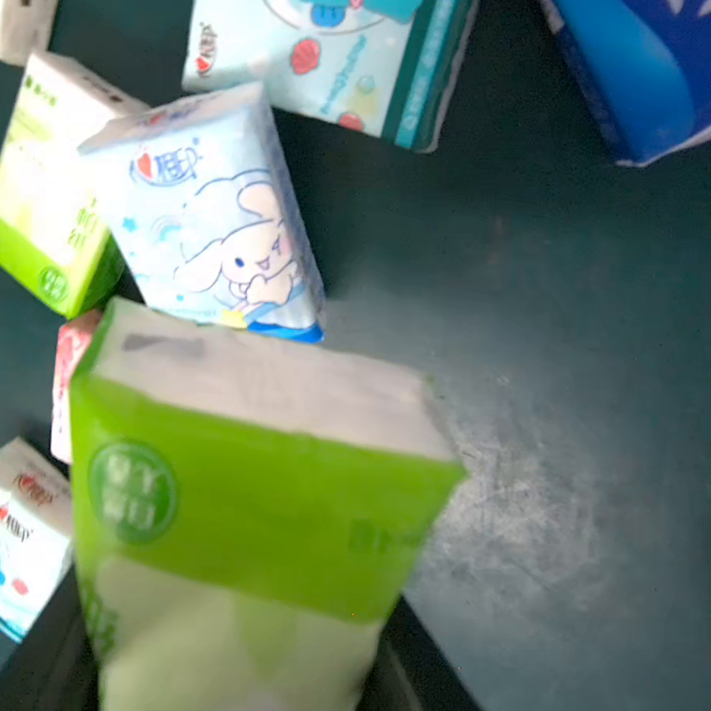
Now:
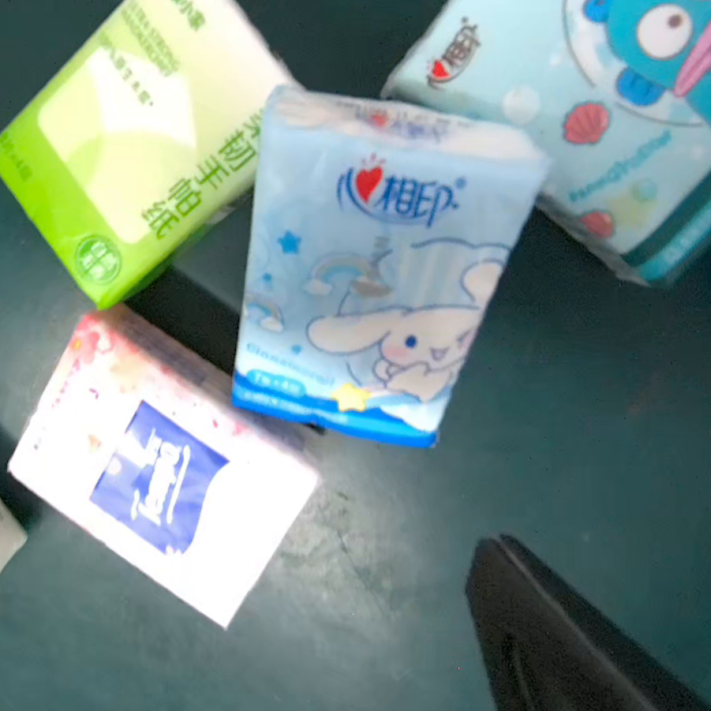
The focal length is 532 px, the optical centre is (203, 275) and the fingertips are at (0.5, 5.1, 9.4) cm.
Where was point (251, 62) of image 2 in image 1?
[92, 113]
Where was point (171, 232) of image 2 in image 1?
[88, 247]
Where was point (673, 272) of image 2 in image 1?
[422, 135]
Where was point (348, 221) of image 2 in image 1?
[150, 195]
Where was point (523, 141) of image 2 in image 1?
[252, 91]
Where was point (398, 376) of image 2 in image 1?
[250, 291]
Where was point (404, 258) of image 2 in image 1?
[196, 205]
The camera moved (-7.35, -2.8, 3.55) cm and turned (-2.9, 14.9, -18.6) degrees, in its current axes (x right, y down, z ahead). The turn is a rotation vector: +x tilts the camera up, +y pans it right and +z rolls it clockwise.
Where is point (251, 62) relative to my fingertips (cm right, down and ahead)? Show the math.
In image 1: (92, 113)
Lens distortion: small
Corrected for the turn = (92, 113) rotated by (2.9, -14.9, 18.6) degrees = (6, 15)
Disparity in x = 6 − 251 = -245 px
Pixels from centre = 6 − 203 = -197 px
Depth = (focal length × move right − pixels from centre × move ahead) ÷ disparity = (532 × (-7.35) − (-197) × 3.55) ÷ (-245) = (-3910.2 − (-699.35)) ÷ (-245) = -3210.85 ÷ (-245) = 13.1 cm
Right of the camera ≈ 1.2 cm
Down from the camera ≈ -4.9 cm
Offset = (right, down, depth) − fingertips = (1.2, -4.9, 13.1) − (0.5, 5.1, 9.4) = (0.7, -10.0, 3.7) cm
Between the fingers? no
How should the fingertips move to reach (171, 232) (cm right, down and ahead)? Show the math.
In image 1: (88, 247)
Lens distortion: small
Corrected for the turn = (88, 247) rotated by (2.9, -14.9, 18.6) degrees = (-46, 154)
Disparity in x = -46 − 171 = -217 px
Pixels from centre = -46 − 203 = -249 px
Depth = (focal length × move right − pixels from centre × move ahead) ÷ disparity = (532 × (-7.35) − (-249) × 3.55) ÷ (-217) = (-3910.2 − (-883.95)) ÷ (-217) = -3026.25 ÷ (-217) = 13.9 cm
Right of the camera = (x − centre x) × depth ÷ focal length = (171 − 203) × 13.9 ÷ 532 = -0.8 cm
Down from the camera = (y − centre y) × depth ÷ focal length = (232 − 275) × 13.9 ÷ 532 = -1.1 cm
Offset = (right, down, depth) − fingertips = (-0.8, -1.1, 13.9) − (0.5, 5.1, 9.4) = (-1.3, -6.2, 4.5) cm
Between the fingers? no
